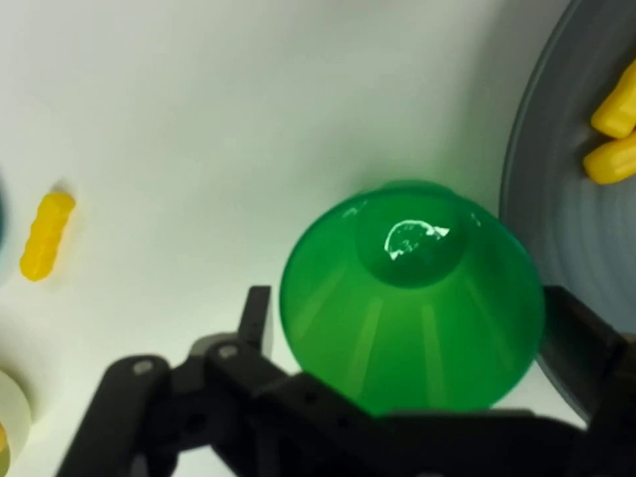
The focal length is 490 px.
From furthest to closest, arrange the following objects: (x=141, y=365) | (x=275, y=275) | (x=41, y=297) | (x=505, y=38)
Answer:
1. (x=41, y=297)
2. (x=275, y=275)
3. (x=505, y=38)
4. (x=141, y=365)

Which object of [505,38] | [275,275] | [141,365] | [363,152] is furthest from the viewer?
[275,275]

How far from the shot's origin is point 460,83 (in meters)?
0.193

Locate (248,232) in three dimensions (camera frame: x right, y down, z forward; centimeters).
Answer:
(-3.4, -0.3, 23.2)

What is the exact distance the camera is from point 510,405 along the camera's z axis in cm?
23.2

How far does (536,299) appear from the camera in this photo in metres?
0.152

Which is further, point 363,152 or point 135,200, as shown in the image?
point 135,200

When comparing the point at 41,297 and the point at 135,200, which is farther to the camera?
the point at 41,297

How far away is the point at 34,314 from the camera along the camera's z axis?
27.5cm

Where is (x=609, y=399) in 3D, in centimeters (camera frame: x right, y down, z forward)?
(5.4, 3.0, 9.2)

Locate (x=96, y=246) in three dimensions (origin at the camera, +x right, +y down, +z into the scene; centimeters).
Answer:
(-11.6, 0.4, 25.2)

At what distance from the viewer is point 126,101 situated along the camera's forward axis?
0.224m

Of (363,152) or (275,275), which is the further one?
(275,275)

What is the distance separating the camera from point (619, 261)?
195 millimetres

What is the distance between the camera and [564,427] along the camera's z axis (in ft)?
0.306

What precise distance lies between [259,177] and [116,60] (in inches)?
3.29

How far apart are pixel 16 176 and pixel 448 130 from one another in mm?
215

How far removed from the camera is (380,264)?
191 mm

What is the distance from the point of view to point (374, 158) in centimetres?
20.9

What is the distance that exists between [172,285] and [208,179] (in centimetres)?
6.1

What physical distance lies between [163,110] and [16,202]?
0.102m

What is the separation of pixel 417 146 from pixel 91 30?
0.154 meters

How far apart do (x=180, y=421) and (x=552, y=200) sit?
0.498ft
